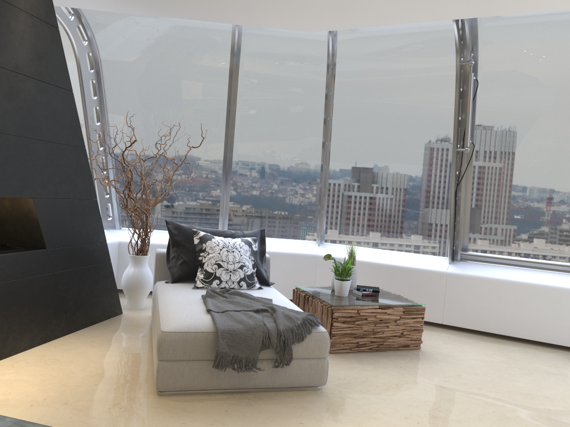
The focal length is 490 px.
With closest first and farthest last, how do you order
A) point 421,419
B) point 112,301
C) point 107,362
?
point 421,419 → point 107,362 → point 112,301

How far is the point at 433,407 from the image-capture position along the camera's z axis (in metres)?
3.27

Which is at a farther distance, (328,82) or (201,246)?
(328,82)

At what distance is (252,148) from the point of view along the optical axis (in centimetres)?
614

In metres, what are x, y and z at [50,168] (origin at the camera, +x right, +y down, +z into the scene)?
(-1.82, -0.35, 3.83)

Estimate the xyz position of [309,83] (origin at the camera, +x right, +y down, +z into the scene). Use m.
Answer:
(0.29, -1.57, 5.93)

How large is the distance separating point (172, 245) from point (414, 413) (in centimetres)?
262

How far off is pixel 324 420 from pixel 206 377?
0.79 meters

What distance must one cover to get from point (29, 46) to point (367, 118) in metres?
3.65

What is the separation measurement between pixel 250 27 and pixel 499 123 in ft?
9.40

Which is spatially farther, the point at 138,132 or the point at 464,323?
the point at 138,132

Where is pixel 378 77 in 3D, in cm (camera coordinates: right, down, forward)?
(107, -156, 565)

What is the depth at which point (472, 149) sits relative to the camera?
5374mm

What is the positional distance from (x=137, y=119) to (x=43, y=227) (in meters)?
2.47

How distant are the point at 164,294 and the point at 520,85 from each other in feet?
13.3

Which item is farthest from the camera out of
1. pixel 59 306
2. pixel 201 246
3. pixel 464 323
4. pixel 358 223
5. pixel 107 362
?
pixel 358 223

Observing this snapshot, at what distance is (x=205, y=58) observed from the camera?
5.73 metres

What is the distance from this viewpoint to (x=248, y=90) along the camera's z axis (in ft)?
19.4

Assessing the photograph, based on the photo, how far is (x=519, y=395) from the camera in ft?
11.8

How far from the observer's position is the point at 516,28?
4.74m

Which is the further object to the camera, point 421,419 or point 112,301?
point 112,301

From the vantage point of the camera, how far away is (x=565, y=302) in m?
4.87

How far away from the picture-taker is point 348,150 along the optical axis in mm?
6077
